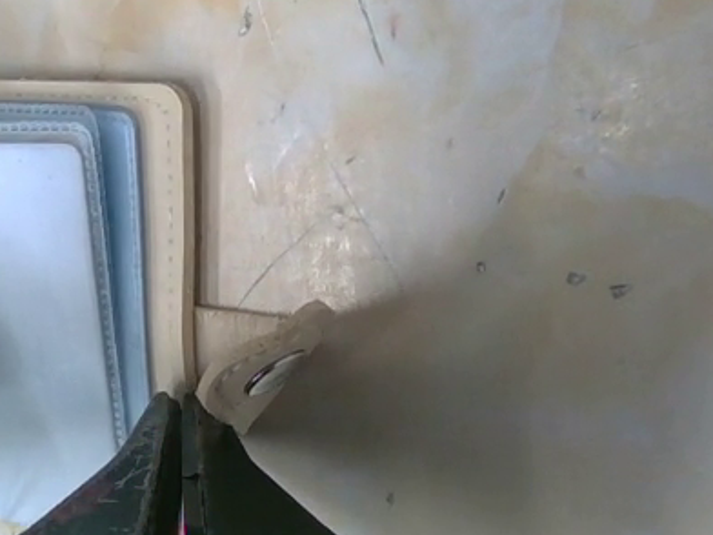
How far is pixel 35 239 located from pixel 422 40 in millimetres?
76

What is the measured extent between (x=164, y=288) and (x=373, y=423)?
44 mm

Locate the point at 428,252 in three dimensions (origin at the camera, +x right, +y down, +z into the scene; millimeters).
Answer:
(10, -2, 121)

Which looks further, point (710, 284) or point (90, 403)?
point (90, 403)

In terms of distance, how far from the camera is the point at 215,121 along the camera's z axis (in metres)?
0.134

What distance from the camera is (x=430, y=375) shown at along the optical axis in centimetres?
12.5

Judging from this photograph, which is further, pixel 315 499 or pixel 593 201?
pixel 315 499

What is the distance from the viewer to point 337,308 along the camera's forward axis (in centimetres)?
13.1

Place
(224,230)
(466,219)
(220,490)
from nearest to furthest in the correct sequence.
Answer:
(220,490), (466,219), (224,230)

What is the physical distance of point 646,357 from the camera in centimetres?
11.0

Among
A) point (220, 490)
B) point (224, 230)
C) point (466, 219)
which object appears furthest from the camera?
point (224, 230)

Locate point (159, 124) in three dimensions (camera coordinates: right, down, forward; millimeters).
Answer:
(-35, -25, 135)

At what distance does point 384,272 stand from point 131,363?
0.053 meters

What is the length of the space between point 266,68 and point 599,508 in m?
0.082

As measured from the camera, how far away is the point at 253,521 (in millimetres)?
83

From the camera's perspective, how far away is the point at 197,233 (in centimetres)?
14.1

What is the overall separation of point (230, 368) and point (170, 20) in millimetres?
61

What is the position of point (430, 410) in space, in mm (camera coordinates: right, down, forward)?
(11, 22, 126)

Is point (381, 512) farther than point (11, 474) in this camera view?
No

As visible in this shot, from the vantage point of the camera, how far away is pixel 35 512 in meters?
0.157

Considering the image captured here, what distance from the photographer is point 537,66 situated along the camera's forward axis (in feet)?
0.357

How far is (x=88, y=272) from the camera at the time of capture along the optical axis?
139 mm

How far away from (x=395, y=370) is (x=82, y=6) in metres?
0.088
